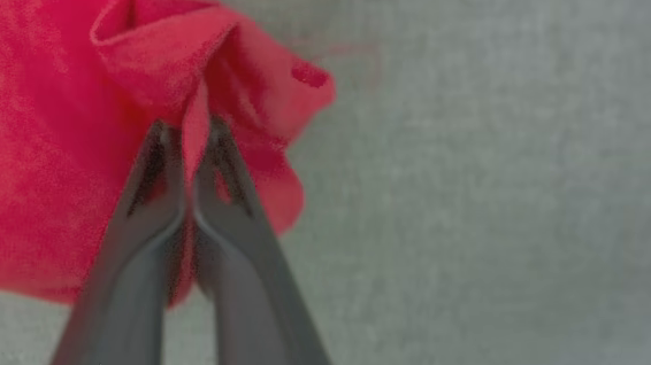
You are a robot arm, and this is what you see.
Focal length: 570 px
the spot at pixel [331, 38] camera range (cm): 12
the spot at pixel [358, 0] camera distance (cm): 12
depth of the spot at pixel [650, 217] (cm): 15
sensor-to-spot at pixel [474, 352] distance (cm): 16
